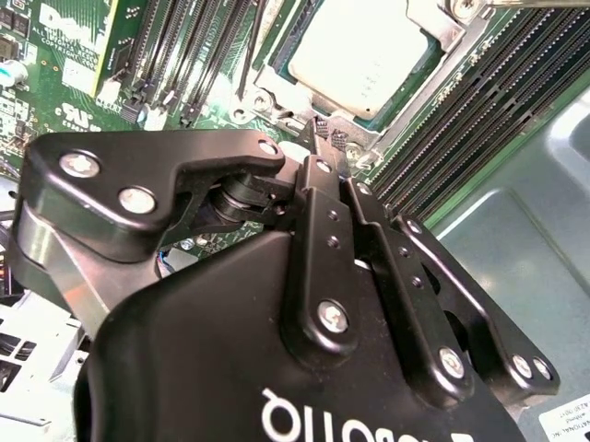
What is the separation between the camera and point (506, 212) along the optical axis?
163 millimetres

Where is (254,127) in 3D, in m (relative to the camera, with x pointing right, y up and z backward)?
(-0.017, 0.042, -0.166)

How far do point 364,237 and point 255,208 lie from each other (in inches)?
1.44

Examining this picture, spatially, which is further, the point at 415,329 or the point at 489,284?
the point at 489,284

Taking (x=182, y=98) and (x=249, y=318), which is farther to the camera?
(x=182, y=98)

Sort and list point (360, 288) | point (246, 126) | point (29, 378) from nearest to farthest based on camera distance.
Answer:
point (360, 288) → point (246, 126) → point (29, 378)

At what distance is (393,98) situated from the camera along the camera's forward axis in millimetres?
154

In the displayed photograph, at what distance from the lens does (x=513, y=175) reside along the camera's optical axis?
0.550 ft

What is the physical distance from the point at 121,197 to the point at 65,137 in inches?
0.77

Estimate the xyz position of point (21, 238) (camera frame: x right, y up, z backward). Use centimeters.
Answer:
(-5.8, -0.4, -7.7)

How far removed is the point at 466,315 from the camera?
106 millimetres

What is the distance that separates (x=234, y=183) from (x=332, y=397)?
7.2cm

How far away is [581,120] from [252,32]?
0.14 metres

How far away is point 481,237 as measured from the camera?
0.17 m

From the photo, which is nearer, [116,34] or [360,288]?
[360,288]

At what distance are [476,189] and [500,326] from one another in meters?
0.10

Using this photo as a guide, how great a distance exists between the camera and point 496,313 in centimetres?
10.5

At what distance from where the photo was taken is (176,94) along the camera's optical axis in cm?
15.4

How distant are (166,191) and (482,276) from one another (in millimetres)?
141

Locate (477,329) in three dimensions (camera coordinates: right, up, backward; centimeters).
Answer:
(5.2, -3.1, -10.2)

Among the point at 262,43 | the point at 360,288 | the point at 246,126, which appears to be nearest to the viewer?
the point at 360,288

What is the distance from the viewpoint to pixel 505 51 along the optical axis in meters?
0.14

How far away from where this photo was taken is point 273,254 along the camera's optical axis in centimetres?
8.5
